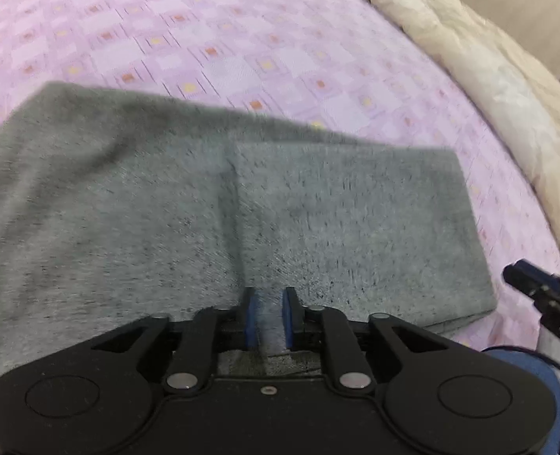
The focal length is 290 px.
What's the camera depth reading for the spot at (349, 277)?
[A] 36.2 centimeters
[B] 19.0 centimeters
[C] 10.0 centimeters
B
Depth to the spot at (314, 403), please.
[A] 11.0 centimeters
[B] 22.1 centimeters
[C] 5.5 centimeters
C
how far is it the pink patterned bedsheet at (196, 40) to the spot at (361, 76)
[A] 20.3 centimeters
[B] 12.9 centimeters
A
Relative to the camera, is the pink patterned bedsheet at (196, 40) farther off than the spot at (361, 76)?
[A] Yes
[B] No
B
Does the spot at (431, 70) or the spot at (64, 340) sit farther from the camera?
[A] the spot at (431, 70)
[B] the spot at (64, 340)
A
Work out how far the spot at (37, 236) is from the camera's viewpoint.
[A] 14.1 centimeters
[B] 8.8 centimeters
A
